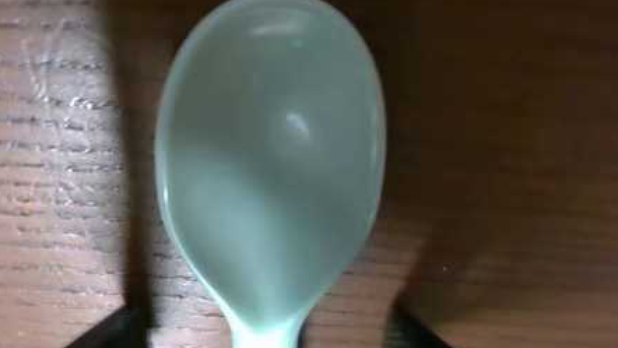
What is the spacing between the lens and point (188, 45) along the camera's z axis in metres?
0.060

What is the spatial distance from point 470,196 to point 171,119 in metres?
0.051

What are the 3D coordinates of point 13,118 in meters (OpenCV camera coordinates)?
(-0.046, -0.009, 0.066)

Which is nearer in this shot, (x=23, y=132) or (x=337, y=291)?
(x=23, y=132)

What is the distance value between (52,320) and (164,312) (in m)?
0.025

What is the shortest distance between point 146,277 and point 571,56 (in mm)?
80

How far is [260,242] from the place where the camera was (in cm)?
7.2

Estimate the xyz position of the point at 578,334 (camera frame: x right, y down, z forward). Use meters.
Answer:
(0.058, 0.035, 0.103)

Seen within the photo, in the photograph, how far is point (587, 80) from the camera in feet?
0.230

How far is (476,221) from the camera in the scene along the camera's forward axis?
0.275 feet

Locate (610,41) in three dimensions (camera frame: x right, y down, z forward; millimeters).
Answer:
(41, -18, 67)

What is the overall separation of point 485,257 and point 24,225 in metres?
0.086

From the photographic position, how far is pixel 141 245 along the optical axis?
0.082 m

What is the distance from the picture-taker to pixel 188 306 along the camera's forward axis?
0.091 meters

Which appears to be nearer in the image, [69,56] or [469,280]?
[69,56]

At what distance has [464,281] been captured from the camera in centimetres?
9.2

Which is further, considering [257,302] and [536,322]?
[536,322]

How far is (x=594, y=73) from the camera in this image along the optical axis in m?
0.070

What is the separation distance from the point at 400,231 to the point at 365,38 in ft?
0.118

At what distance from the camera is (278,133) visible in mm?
65

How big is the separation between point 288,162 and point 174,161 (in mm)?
17
